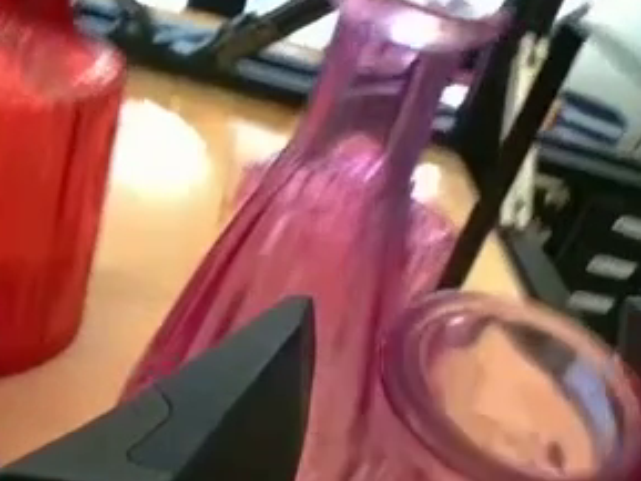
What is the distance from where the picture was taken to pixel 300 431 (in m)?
0.10

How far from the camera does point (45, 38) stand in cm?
17.6

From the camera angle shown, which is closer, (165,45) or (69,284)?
(69,284)

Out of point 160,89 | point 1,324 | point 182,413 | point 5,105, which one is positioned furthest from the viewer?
point 160,89

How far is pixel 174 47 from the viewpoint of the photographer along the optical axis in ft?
1.76

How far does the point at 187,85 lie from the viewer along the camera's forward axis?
1.783 feet

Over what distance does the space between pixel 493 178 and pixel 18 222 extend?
0.16 metres

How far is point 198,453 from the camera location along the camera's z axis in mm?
64

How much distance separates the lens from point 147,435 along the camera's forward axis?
6.7 cm

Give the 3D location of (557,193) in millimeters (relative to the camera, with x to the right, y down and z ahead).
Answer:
(208, -41, 610)

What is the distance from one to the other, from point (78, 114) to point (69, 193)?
2.4 cm

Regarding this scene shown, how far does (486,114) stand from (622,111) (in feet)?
9.97

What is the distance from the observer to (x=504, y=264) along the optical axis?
45.3 centimetres

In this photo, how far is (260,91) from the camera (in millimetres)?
557

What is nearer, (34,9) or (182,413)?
(182,413)

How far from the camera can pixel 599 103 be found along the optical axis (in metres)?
3.25

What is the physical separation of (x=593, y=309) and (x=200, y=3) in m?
0.58

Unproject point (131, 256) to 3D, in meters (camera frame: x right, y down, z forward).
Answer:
(-0.088, 0.007, 0.353)

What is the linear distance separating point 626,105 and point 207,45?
3.16 meters

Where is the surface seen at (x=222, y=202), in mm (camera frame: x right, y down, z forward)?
(-54, -22, 416)

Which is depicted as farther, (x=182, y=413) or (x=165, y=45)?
(x=165, y=45)

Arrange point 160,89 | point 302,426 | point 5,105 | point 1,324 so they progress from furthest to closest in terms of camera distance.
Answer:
point 160,89 → point 1,324 → point 5,105 → point 302,426

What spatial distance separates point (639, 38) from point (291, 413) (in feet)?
11.38
